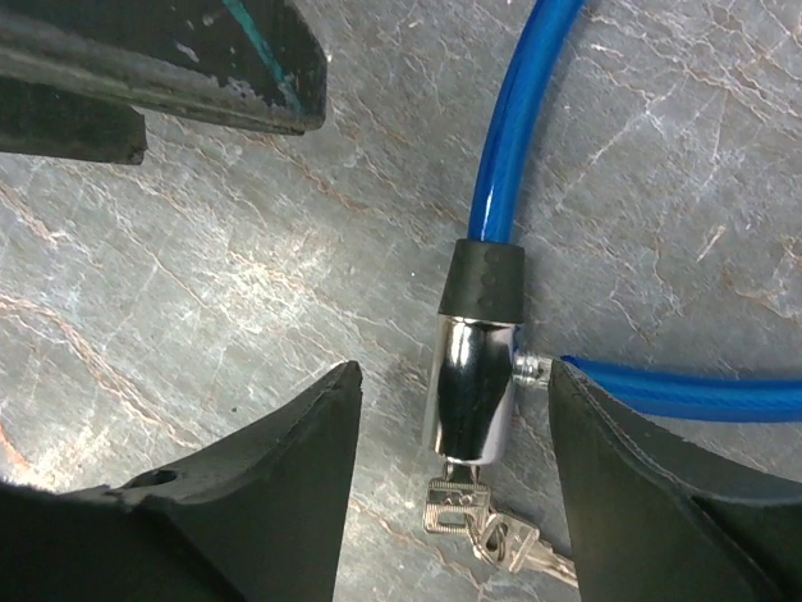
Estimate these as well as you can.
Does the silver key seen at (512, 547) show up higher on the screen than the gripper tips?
no

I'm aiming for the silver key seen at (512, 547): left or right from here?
right

